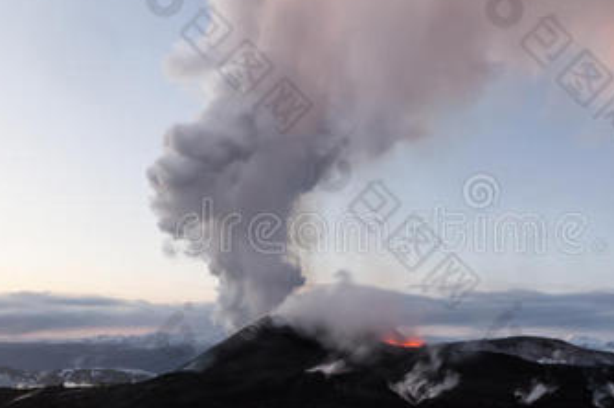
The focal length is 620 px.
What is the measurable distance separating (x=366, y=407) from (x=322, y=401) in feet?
11.2

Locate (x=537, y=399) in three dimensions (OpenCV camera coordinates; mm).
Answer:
(16219, 13952, 41461)

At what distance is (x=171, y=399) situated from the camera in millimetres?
48208

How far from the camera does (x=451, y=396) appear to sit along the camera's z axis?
42.7 metres

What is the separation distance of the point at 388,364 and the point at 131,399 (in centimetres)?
1984

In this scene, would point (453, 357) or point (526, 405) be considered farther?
point (453, 357)

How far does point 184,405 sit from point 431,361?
1902 centimetres

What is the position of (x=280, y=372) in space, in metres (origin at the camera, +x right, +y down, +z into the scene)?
(-1.95, 13.95, 50.99)

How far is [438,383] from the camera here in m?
45.1

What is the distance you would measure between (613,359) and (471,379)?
1439cm

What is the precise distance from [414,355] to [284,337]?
13393mm

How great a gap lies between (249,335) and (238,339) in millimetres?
1055

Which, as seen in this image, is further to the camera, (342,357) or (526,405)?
(342,357)

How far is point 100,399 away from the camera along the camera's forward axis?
1991 inches

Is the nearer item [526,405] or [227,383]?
[526,405]

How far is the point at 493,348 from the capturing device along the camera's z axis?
54.1 metres

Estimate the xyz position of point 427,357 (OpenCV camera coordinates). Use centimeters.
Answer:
(993, 1276, 4947)

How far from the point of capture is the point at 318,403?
44880 millimetres

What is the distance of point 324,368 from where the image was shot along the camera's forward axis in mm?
49685

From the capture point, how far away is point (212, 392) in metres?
48.5

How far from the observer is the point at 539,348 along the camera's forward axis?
55.1 meters
